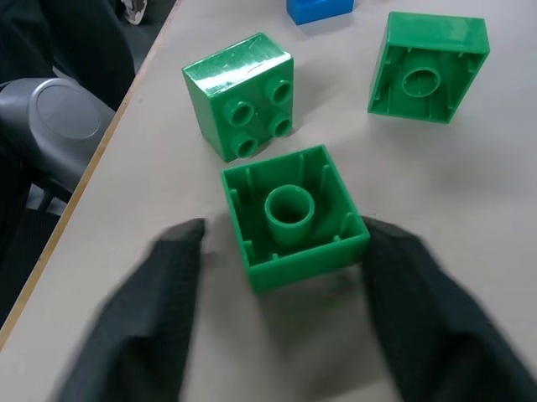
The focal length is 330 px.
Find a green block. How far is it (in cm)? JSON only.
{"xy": [433, 54], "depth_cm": 11.3}
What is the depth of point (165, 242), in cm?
8.7
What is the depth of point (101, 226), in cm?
10.9
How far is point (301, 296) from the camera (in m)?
0.092
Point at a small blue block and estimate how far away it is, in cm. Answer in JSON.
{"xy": [304, 12], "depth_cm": 16.3}
